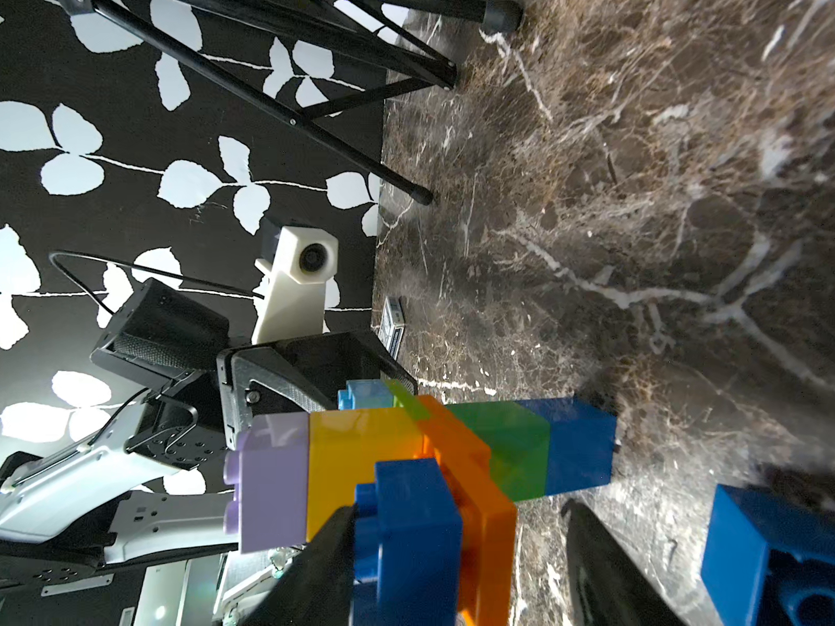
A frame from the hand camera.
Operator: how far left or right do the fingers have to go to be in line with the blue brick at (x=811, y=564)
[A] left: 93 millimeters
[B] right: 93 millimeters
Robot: B
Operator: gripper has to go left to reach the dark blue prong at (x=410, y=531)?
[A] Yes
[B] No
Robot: A
